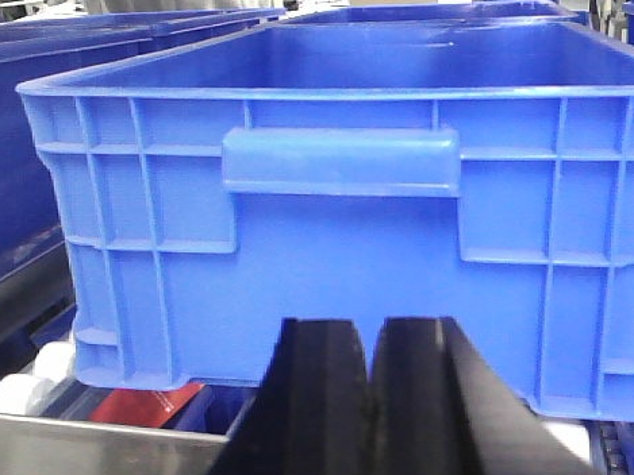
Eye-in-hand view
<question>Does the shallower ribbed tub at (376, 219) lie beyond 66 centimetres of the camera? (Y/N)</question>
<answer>N</answer>
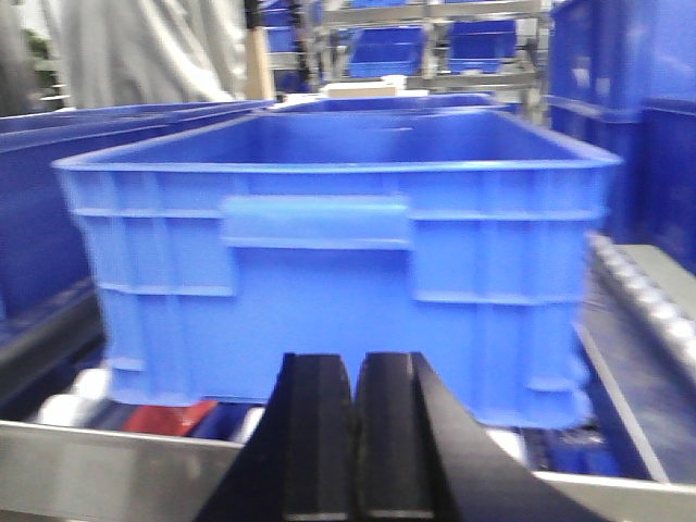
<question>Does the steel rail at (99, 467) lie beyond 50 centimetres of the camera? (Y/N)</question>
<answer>N</answer>
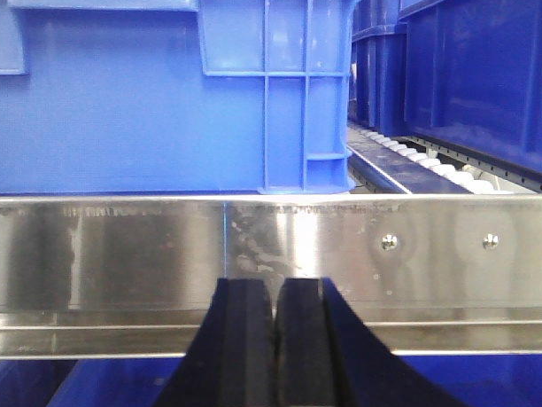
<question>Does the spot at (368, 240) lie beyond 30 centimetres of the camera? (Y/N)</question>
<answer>N</answer>
